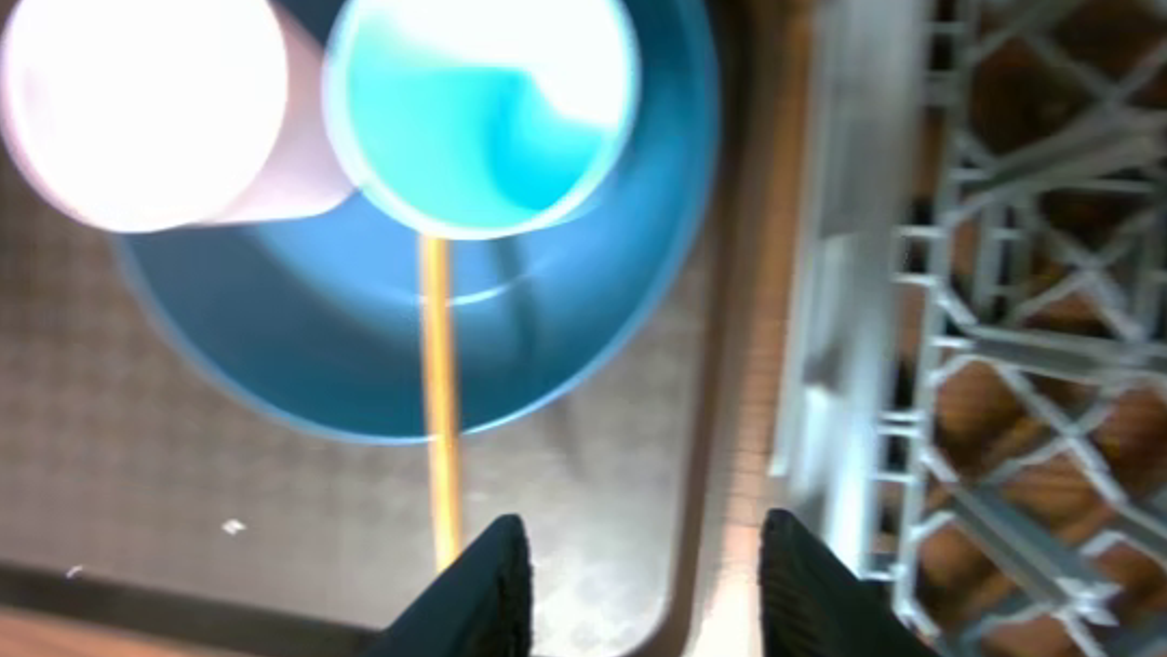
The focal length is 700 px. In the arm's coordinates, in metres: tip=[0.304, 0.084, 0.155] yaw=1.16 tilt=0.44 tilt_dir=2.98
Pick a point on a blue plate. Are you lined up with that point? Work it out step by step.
Blue plate: at (282, 299)
Going straight down, the gripper lands at: (682, 409)
Gap right in the picture ≈ -0.149 m
Gap up in the picture ≈ 0.039 m
Picture right, in the arm's axes = (cos(yaw), sin(yaw)) = (cos(1.16), sin(1.16)) = (0.399, 0.917)
Picture up, in the arm's axes = (-sin(yaw), cos(yaw)) = (-0.917, 0.399)
Move = gap right × picture right + gap up × picture up = -0.149 × (0.399, 0.917) + 0.039 × (-0.917, 0.399) = (-0.095, -0.121) m
New position = tip + move = (0.304, 0.084) + (-0.095, -0.121) = (0.209, -0.037) m
Distance to move = √((-0.095)² + (-0.121)²) = 0.154 m
Lined up (within 0.02 m)? 0.154 ≥ 0.02, so no
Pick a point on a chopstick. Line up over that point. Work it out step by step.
Chopstick: at (441, 379)
Going straight down, the gripper lands at: (682, 409)
Gap right in the picture ≈ -0.075 m
Gap up in the picture ≈ 0.013 m
Picture right, in the arm's axes = (cos(yaw), sin(yaw)) = (cos(1.16), sin(1.16)) = (0.399, 0.917)
Picture up, in the arm's axes = (-sin(yaw), cos(yaw)) = (-0.917, 0.399)
Move = gap right × picture right + gap up × picture up = -0.075 × (0.399, 0.917) + 0.013 × (-0.917, 0.399) = (-0.042, -0.064) m
New position = tip + move = (0.304, 0.084) + (-0.042, -0.064) = (0.262, 0.020) m
Distance to move = √((-0.042)² + (-0.064)²) = 0.077 m
Lined up before moving (within 0.02 m)? 0.077 ≥ 0.02, so no
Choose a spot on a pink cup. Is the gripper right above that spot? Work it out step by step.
Pink cup: at (156, 76)
Going straight down, the gripper lands at: (682, 409)
Gap right in the picture ≈ -0.136 m
Gap up in the picture ≈ 0.098 m
Picture right, in the arm's axes = (cos(yaw), sin(yaw)) = (cos(1.16), sin(1.16)) = (0.399, 0.917)
Picture up, in the arm's axes = (-sin(yaw), cos(yaw)) = (-0.917, 0.399)
Move = gap right × picture right + gap up × picture up = -0.136 × (0.399, 0.917) + 0.098 × (-0.917, 0.399) = (-0.144, -0.086) m
New position = tip + move = (0.304, 0.084) + (-0.144, -0.086) = (0.160, -0.002) m
Distance to move = √((-0.144)² + (-0.086)²) = 0.168 m
Lined up (within 0.02 m)? 0.168 ≥ 0.02, so no
